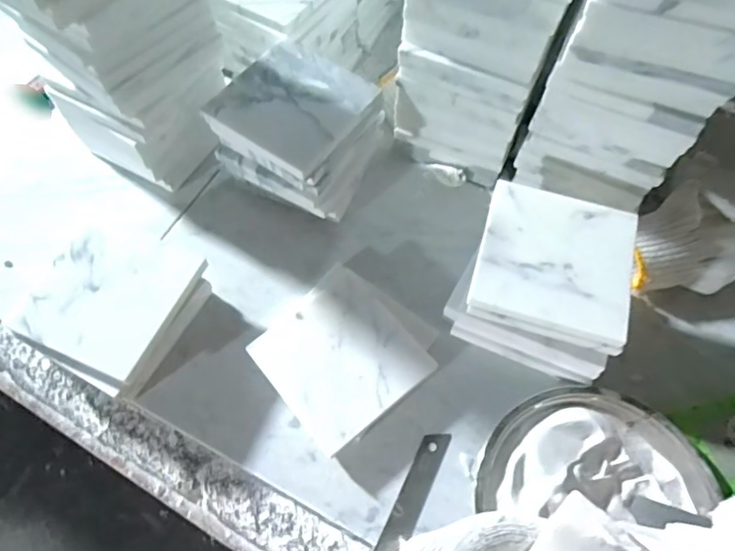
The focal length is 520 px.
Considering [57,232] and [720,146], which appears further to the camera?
[720,146]

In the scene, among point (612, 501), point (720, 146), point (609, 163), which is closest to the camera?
point (612, 501)

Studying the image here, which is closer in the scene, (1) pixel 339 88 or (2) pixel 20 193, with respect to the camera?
(1) pixel 339 88

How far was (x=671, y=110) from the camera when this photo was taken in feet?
1.077

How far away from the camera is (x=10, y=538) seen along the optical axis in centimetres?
98.2

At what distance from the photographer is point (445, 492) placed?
0.359 meters

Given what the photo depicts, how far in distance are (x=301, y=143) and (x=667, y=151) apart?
9.91 inches

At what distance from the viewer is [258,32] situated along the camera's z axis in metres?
0.452

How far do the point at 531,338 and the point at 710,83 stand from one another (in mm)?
183

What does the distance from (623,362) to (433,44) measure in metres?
0.275

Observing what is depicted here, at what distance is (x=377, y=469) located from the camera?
36.7cm

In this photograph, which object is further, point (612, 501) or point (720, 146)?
point (720, 146)

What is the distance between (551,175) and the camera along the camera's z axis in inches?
16.63

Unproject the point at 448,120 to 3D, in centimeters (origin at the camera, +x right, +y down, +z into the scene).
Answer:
(6.6, -12.6, 42.5)

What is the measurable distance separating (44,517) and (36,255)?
83.7cm

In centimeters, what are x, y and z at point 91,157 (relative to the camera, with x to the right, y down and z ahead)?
(-24.6, -10.6, 46.6)

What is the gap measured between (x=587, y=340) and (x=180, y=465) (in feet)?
0.957

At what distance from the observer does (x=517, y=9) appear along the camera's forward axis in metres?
0.321

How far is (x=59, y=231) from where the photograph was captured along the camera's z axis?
43.1 cm

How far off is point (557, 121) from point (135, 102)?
0.297 metres

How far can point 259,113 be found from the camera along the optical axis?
38.4 centimetres

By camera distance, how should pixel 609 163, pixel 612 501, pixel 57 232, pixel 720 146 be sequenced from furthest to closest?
pixel 720 146 > pixel 57 232 > pixel 609 163 > pixel 612 501

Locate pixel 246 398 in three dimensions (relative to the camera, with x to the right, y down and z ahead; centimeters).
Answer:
(-8.9, 9.1, 38.6)
